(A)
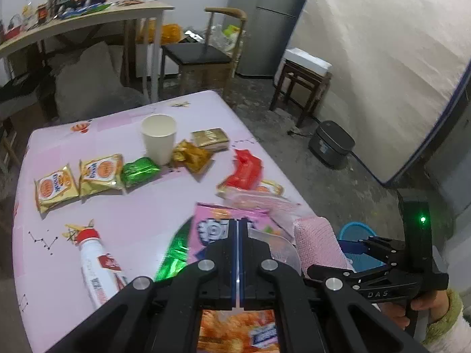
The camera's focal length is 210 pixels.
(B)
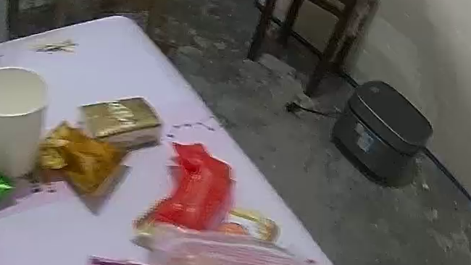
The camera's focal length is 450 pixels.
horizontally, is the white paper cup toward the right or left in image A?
Left.
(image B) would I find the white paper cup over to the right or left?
Left.
